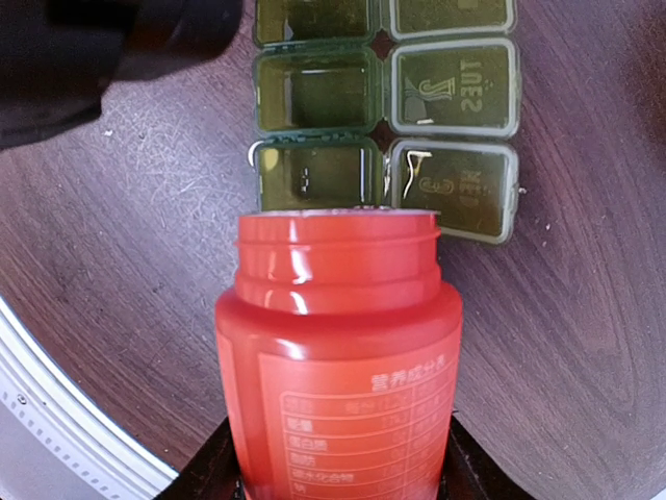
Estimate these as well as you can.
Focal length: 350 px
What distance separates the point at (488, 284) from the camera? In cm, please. It's about 14.6 cm away.
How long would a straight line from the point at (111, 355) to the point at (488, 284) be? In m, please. approx 0.204 m
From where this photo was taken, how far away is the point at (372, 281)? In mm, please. Approximately 61 mm.
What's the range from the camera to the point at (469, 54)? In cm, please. The point at (469, 54) sits about 8.2 cm away.
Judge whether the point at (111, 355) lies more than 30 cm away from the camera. No
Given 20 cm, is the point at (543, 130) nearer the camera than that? Yes
